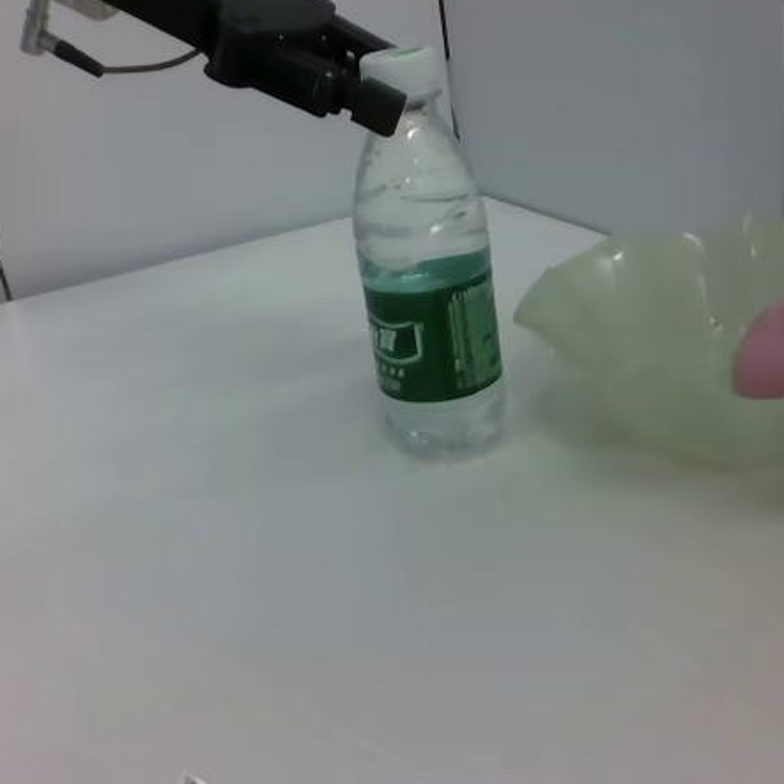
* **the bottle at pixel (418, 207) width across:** 55 mm.
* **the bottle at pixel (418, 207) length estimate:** 181 mm.
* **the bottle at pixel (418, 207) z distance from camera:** 443 mm.
